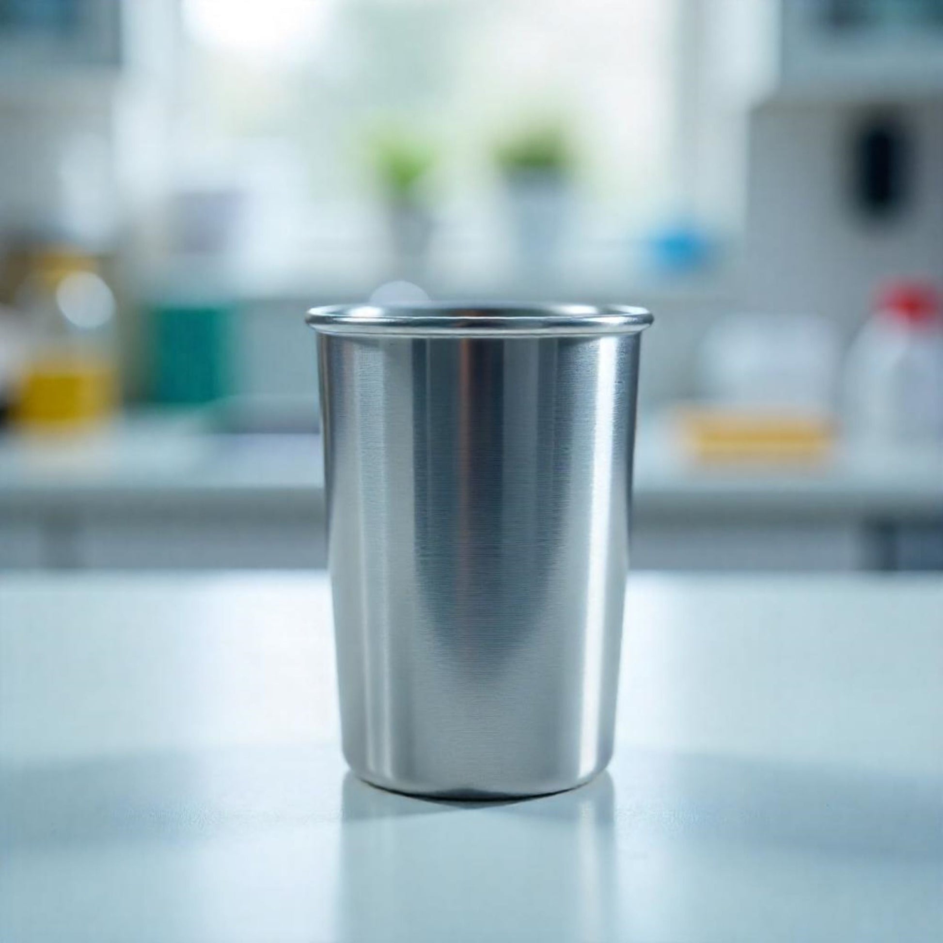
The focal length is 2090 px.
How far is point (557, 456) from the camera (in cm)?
51.5
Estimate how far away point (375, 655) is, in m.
0.521
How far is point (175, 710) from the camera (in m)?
0.559
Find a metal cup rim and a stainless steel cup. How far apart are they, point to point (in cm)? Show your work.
Metal cup rim: at (477, 319), depth ≈ 50.9 cm
Stainless steel cup: at (477, 538), depth ≈ 51.3 cm
Gap in the image plane ≈ 5.3 cm
Depth gap = 51.3 − 50.9 = 0.4 cm
Straight-line distance = √(gap in the image plane² + depth gap²) = √(5.3² + 0.4²) = 5.3 cm
